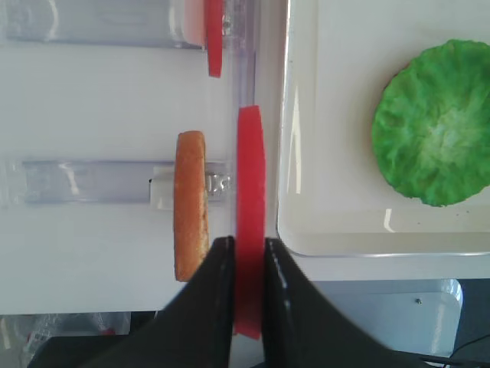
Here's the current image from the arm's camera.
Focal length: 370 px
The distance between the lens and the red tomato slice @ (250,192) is 10.1 centimetres.
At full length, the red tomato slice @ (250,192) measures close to 6.5 centimetres.
